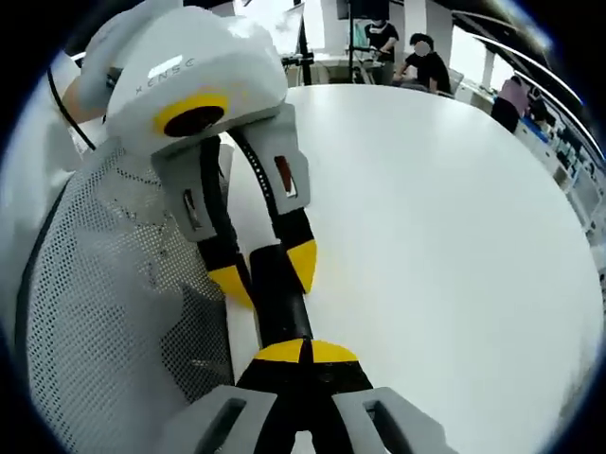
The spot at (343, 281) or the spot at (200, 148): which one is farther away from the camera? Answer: spot at (343, 281)
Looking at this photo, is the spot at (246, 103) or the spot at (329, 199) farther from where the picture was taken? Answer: spot at (329, 199)
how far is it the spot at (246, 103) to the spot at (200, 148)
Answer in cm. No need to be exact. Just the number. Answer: 5
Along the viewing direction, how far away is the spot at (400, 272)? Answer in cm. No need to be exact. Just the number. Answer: 16
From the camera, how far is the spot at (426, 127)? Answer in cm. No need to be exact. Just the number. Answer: 33
